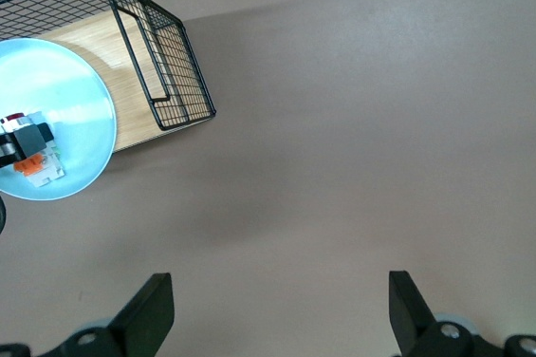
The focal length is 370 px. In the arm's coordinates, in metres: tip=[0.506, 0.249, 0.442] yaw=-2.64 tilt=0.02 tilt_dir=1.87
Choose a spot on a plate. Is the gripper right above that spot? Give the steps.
Plate: pixel (47, 82)
Going straight down, the gripper lands at: (298, 143)
Error right in the image: about -0.286 m
Error up in the image: about 0.099 m
Image right, in the arm's axes = (cos(yaw), sin(yaw)) = (cos(-2.64), sin(-2.64)) = (-0.877, -0.481)
Image up, in the arm's axes = (-sin(yaw), cos(yaw)) = (0.481, -0.877)
Move = error right * image right + error up * image up = -0.286 * (-0.877, -0.481) + 0.099 * (0.481, -0.877) = (0.298, 0.051) m
Target = tip + move = (0.506, 0.249) + (0.298, 0.051) = (0.804, 0.300) m
Length of the move = sqrt(0.298^2 + 0.051^2) = 0.302 m
Lined up (within 0.02 m)? 0.302 >= 0.02, so no
